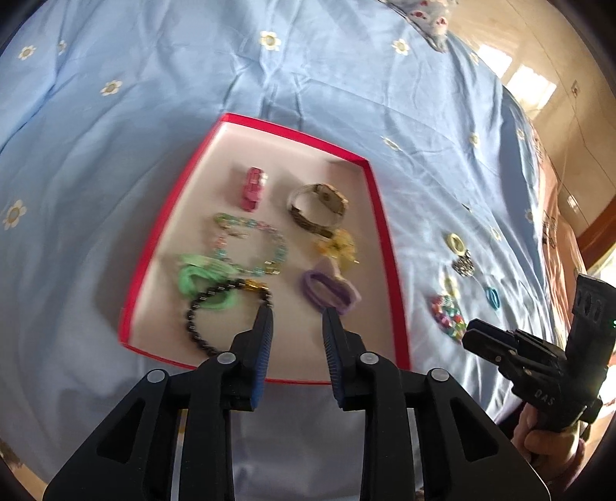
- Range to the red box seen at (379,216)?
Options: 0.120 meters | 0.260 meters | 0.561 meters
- 0.260 meters
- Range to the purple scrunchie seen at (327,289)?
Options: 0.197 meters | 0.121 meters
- 0.197 meters
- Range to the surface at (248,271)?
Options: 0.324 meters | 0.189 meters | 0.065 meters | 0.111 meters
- 0.189 meters
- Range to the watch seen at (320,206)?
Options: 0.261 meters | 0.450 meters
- 0.261 meters
